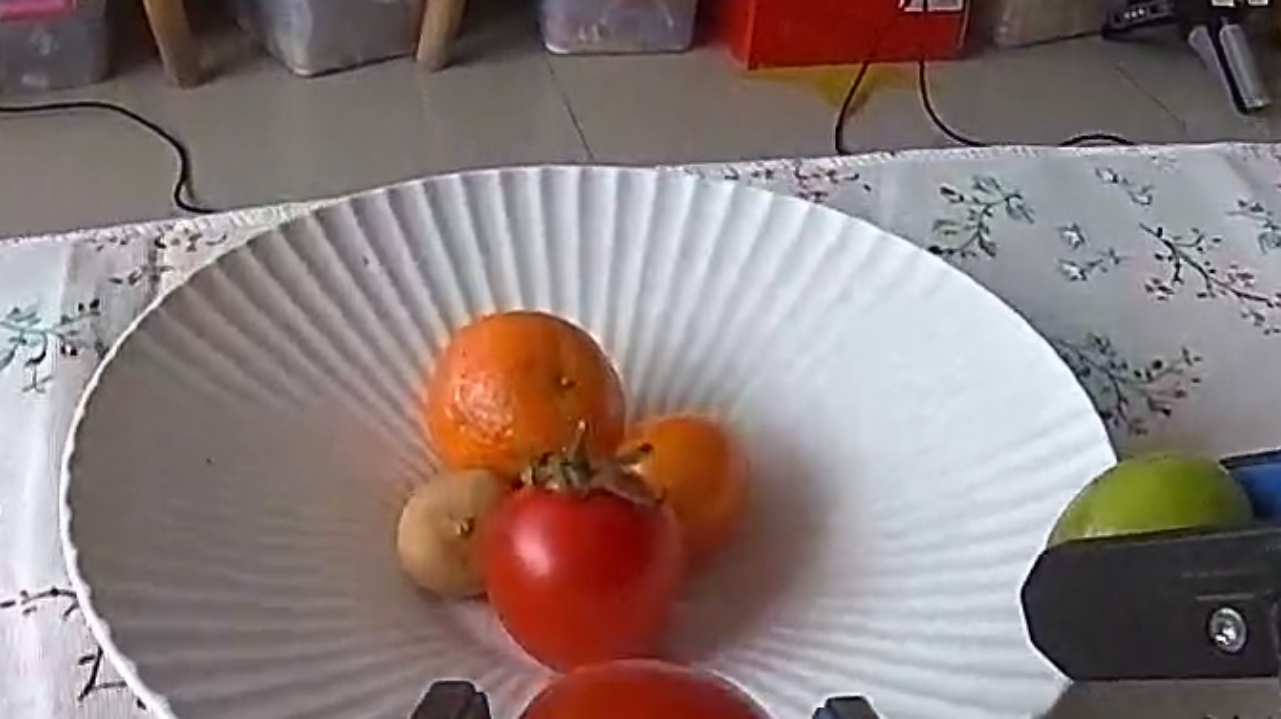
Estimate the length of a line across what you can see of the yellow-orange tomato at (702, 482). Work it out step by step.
Real size: about 2.8 cm
Edge pixels: (655, 419), (737, 529)
Size in the image = sqrt((737 - 655)^2 + (529 - 419)^2) = 137 px
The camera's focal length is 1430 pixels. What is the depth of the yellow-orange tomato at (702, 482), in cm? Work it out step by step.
Distance = focal length * real size / size in the image = 1430 * 2.8 / 137 = 29.2 cm
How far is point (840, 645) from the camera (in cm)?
26.9
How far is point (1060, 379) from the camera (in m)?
0.302
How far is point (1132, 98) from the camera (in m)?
1.321
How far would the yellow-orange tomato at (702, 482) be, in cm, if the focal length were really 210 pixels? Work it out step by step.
Distance = focal length * real size / size in the image = 210 * 2.8 / 137 = 4.3 cm
